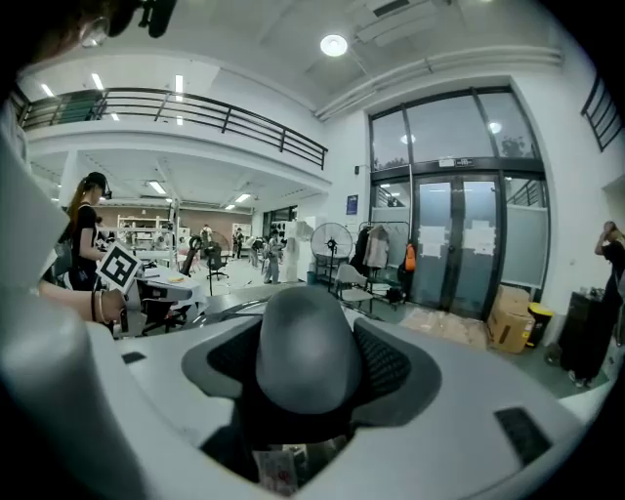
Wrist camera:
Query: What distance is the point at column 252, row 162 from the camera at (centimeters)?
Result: 240.7 cm
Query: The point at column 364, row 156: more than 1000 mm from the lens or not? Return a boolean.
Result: true
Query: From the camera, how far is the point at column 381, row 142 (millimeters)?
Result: 2916 mm
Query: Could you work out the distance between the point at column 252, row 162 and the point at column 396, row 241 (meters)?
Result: 3.152 m
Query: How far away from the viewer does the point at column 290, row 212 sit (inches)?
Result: 221.2 in
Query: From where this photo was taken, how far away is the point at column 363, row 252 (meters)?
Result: 2.710 m
